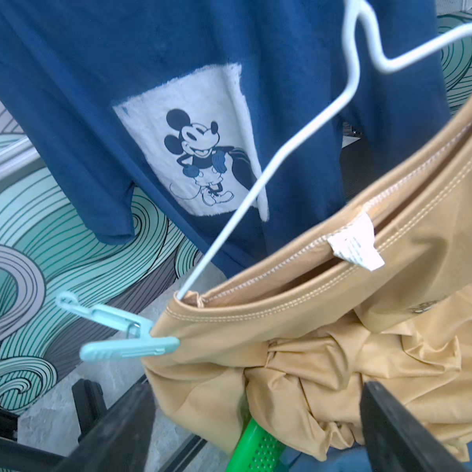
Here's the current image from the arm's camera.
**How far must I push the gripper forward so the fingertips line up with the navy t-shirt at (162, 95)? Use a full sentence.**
Only counting the approach direction, the navy t-shirt at (162, 95) is forward of the fingertip plane by 27.1 centimetres.

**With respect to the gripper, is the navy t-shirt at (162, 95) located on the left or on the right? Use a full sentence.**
To line up with the navy t-shirt at (162, 95), the gripper must shift left.

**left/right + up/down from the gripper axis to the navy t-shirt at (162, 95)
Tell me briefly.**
Shift 10.4 centimetres left and 9.0 centimetres up.

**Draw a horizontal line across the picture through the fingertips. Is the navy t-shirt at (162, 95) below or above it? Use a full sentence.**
In the picture, the navy t-shirt at (162, 95) is above the fingertips.

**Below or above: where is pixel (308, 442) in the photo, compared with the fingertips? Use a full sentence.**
Pixel (308, 442) appears below the fingertips in the photo.

